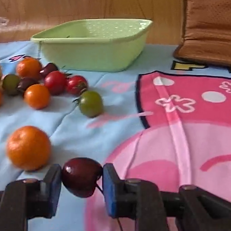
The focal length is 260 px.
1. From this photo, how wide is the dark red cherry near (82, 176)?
2.1 cm
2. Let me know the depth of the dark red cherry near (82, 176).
13.3 cm
